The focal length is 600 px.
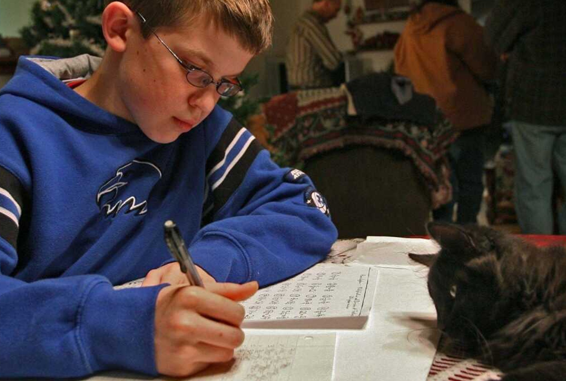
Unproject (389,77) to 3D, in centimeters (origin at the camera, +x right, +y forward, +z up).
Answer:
(42, 233, 45)

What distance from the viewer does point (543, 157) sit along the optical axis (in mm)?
2916

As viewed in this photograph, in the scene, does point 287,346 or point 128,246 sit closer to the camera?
point 287,346

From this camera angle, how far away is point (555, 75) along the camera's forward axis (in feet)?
9.09

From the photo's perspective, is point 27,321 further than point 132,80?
No

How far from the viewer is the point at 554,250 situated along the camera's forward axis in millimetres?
687

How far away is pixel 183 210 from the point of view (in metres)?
1.14

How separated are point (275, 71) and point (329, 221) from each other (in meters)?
7.59

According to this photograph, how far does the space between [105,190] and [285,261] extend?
0.32 metres

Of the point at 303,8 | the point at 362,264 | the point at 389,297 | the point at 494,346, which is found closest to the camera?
the point at 494,346

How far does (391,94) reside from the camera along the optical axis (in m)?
2.32

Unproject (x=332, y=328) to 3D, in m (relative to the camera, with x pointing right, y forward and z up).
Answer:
(0.06, 0.73, -0.17)

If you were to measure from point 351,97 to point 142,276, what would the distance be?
1462 millimetres

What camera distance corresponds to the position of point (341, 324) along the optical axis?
28.7 inches

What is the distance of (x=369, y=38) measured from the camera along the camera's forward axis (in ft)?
26.2

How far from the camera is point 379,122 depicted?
7.77ft

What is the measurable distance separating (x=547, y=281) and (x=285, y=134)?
1930 mm

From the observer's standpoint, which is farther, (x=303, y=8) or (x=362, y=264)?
(x=303, y=8)

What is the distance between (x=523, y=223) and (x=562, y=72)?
2.59 feet

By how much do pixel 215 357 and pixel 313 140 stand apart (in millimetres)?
1875

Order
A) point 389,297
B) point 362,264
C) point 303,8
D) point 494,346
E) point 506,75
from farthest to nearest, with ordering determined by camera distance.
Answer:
point 303,8
point 506,75
point 362,264
point 389,297
point 494,346

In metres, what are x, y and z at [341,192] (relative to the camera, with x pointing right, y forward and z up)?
(0.25, 2.47, -0.01)

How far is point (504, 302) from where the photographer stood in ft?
2.07
